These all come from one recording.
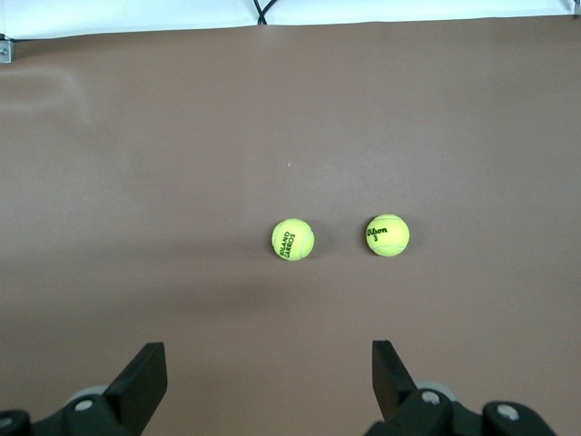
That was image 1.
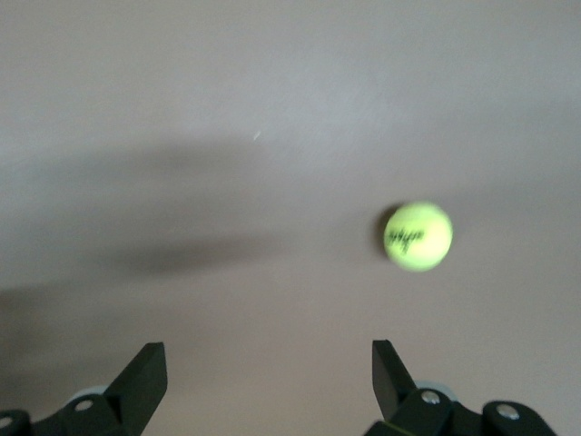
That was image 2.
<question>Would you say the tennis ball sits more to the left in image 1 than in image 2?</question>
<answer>yes</answer>
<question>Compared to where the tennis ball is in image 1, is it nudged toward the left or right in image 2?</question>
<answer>right</answer>
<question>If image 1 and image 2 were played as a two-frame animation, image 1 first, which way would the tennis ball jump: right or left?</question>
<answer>right</answer>
